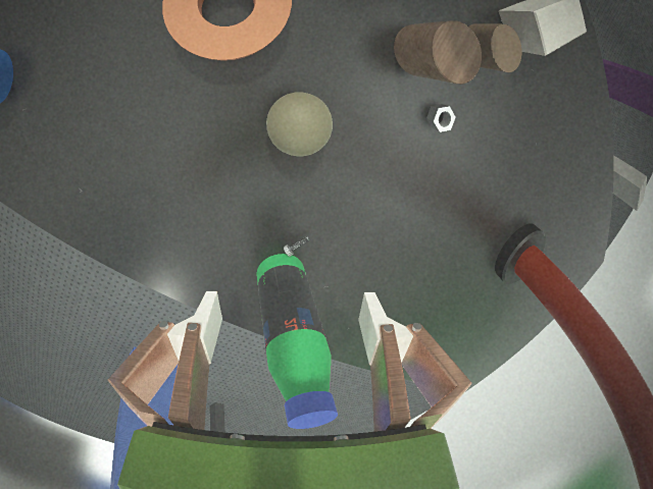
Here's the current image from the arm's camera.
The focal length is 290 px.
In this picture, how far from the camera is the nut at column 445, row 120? ~0.202 meters
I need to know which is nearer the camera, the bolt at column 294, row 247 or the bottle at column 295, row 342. The bottle
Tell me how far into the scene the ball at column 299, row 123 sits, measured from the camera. ~0.143 meters
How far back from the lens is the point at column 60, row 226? ~0.161 meters
